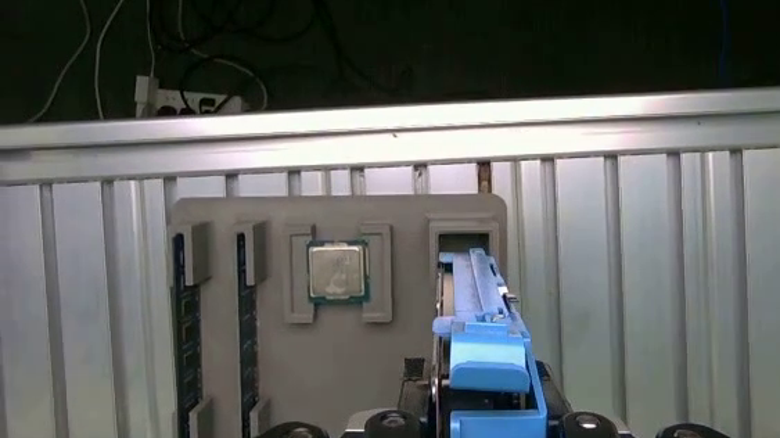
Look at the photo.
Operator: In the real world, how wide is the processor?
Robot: 3.5 cm
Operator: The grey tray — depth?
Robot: 34.1 cm
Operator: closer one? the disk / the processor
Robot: the disk
